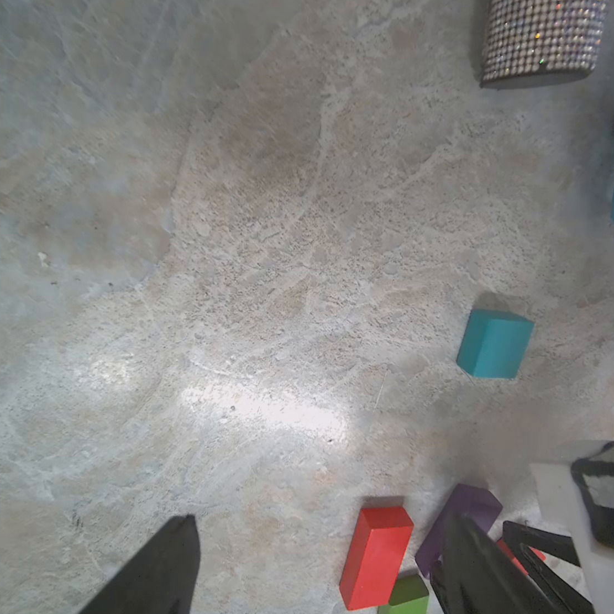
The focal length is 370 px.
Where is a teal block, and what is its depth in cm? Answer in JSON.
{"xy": [497, 334], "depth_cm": 18.3}
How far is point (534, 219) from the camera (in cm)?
18.4
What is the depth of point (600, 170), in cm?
18.6
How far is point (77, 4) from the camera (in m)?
0.112
